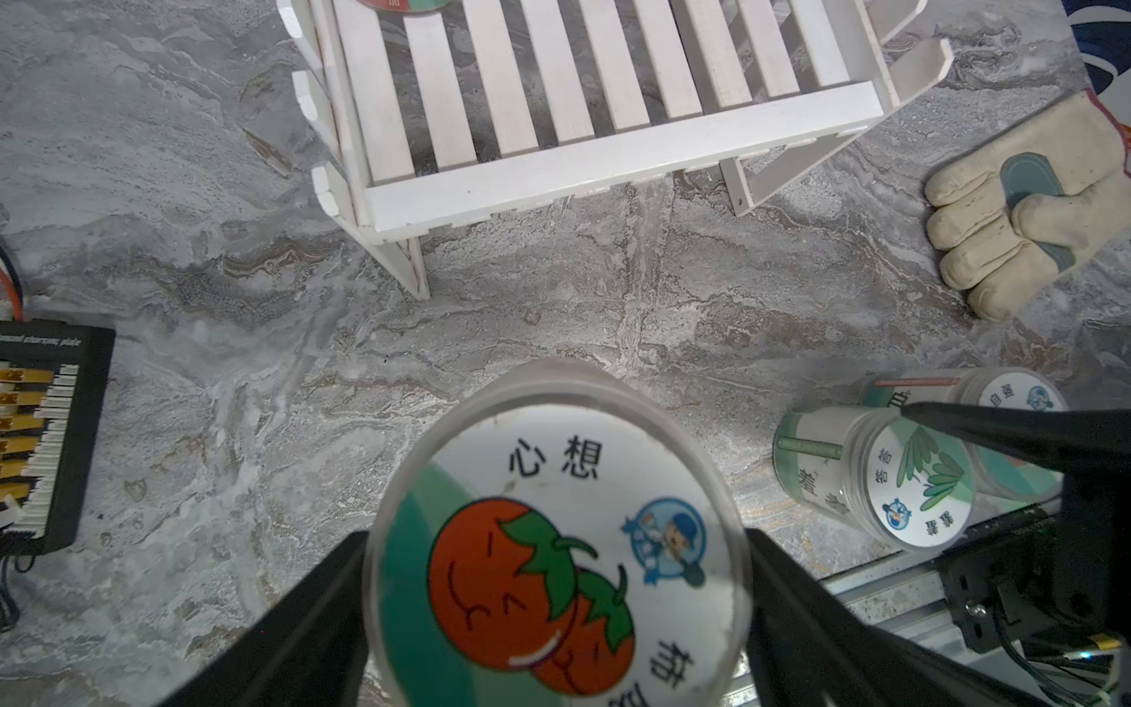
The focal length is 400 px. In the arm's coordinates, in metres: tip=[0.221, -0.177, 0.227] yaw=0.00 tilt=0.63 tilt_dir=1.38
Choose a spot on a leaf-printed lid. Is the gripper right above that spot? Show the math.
Leaf-printed lid: at (920, 477)
Where the gripper would land: (557, 555)
Gap right in the picture ~ 0.251 m
Gap up in the picture ~ -0.014 m (measured parallel to the ground, though from here the point appears above the landing spot)
Picture right, in the arm's axes = (cos(yaw), sin(yaw)) = (cos(0.00), sin(0.00)) = (1.000, 0.000)
Picture up, in the arm's axes = (-sin(yaw), cos(yaw)) = (0.000, 1.000)
Move = gap right * picture right + gap up * picture up = 0.251 * (1.000, 0.000) + (-0.014) * (0.000, 1.000) = (0.251, -0.014) m
Target = tip + move = (0.221, -0.177) + (0.251, -0.014) = (0.472, -0.191) m
Distance to move = sqrt(0.251**2 + (-0.014)**2) = 0.251 m
Lined up (within 0.02 m)? 0.251 >= 0.02, so no
